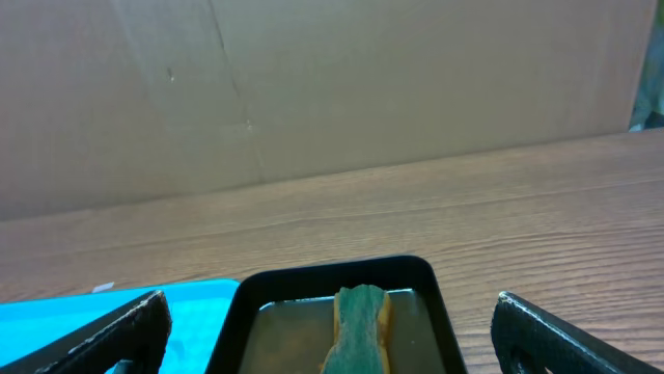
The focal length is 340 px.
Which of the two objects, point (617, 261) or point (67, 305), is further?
point (67, 305)

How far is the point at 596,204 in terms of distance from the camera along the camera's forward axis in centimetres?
41.2

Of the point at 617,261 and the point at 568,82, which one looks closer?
the point at 617,261

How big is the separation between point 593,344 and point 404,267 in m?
0.267

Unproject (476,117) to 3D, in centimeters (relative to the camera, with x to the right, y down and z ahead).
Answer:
(25.3, -11.5, 57.3)

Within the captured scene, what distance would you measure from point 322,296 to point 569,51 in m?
0.523

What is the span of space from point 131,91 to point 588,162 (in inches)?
29.52

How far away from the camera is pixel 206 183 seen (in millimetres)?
664

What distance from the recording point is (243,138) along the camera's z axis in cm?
61.3

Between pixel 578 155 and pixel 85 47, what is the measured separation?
81.3cm

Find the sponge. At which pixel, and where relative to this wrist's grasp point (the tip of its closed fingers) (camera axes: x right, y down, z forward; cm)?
(357, 322), offset (2.4, 7.8, 18.3)

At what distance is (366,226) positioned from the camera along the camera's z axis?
45.7 centimetres

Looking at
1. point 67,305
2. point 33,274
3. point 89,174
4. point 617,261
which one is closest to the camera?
point 617,261

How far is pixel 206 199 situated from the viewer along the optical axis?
2.081ft

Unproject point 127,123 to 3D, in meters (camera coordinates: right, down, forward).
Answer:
(-0.366, -0.113, 0.607)

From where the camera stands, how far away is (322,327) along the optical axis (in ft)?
1.032

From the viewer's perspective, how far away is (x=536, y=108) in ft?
1.839

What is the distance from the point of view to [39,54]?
1.815 ft
